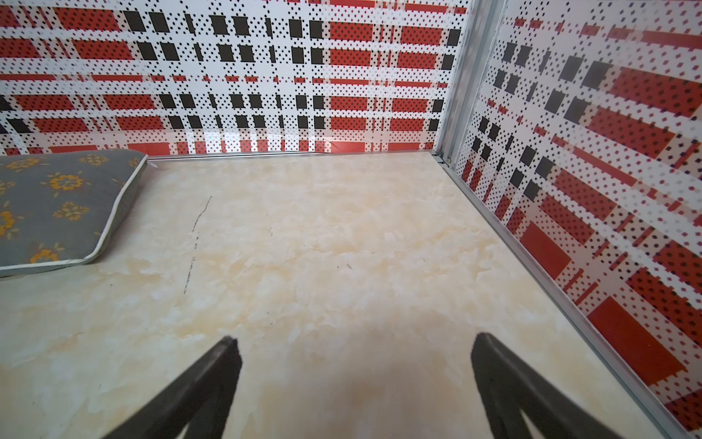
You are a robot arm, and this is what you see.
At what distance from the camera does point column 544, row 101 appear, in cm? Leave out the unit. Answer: 31.7
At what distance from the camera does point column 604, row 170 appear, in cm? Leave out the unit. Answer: 25.8
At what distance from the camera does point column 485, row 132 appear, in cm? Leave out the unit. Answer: 42.3
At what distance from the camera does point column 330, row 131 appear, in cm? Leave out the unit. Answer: 47.7
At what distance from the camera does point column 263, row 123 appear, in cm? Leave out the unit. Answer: 45.6
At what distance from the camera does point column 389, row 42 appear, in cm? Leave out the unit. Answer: 40.4
